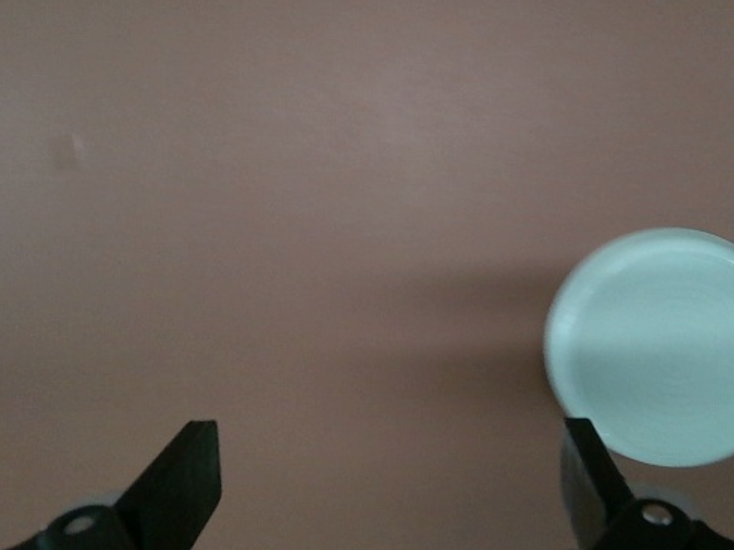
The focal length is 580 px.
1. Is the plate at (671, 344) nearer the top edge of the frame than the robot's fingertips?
yes
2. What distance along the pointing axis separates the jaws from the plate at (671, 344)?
9.1in
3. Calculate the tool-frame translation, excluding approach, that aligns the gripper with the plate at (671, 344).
right by 7.1in, then down by 1.9in
